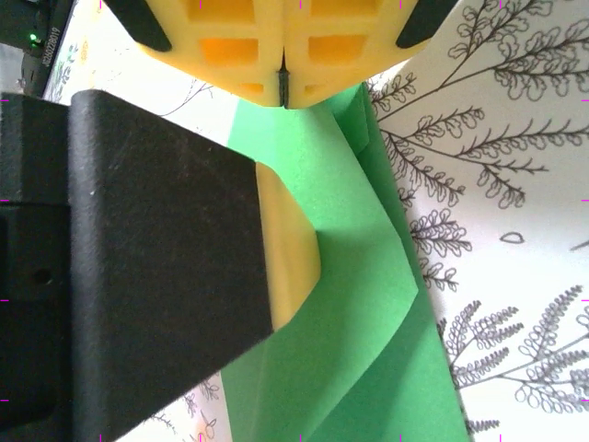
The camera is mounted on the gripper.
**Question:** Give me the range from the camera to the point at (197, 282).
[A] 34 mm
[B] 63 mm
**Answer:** B

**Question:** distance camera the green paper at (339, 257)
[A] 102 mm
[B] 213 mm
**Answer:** A

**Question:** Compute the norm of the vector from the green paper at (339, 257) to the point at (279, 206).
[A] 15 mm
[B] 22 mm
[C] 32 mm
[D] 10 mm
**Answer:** C

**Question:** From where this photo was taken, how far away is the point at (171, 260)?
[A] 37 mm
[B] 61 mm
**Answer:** B

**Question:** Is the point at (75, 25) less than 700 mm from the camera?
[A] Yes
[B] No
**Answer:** A

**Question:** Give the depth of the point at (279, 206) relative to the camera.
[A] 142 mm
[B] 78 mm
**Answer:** B

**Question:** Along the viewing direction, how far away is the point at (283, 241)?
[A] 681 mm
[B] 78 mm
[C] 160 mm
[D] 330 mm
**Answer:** B

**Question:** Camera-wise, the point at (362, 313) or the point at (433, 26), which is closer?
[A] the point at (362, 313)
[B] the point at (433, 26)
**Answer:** B

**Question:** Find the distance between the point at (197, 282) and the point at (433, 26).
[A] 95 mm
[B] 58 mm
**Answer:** B

